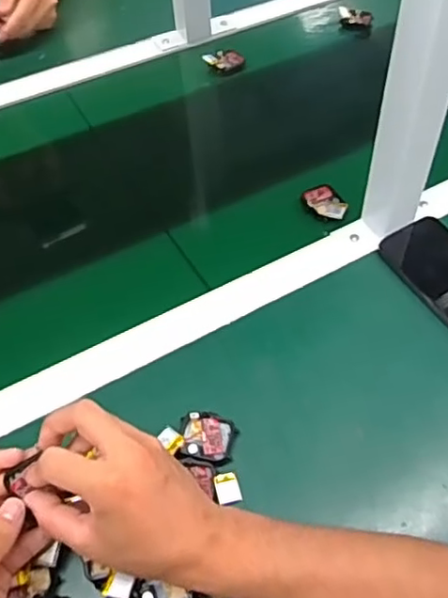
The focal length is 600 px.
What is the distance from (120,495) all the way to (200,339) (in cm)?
20.4

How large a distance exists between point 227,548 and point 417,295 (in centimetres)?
29.8

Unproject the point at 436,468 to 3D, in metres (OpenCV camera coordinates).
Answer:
(0.168, 0.133, 0.472)

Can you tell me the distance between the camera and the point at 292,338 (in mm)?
538

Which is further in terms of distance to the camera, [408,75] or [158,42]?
[158,42]

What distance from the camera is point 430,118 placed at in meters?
0.483

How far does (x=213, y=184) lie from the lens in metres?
1.022

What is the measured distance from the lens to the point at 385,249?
58.8cm

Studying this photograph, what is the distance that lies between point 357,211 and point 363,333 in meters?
0.145

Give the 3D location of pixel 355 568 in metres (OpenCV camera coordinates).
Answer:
(0.081, 0.164, 0.372)

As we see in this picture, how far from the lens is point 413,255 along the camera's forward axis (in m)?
0.585

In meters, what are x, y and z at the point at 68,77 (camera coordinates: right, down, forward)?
(-0.206, -0.294, 0.798)

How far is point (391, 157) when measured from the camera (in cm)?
52.1

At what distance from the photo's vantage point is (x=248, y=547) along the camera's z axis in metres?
0.384

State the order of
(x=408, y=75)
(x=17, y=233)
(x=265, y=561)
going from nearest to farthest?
1. (x=265, y=561)
2. (x=408, y=75)
3. (x=17, y=233)

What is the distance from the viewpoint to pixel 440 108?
483 mm

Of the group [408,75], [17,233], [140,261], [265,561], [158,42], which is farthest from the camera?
[17,233]

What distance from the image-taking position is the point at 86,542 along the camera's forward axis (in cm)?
38.3

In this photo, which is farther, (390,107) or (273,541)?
(390,107)

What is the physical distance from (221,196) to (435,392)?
2.017ft

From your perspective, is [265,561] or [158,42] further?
[158,42]

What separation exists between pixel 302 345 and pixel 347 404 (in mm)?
65

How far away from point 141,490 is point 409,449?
0.225 metres
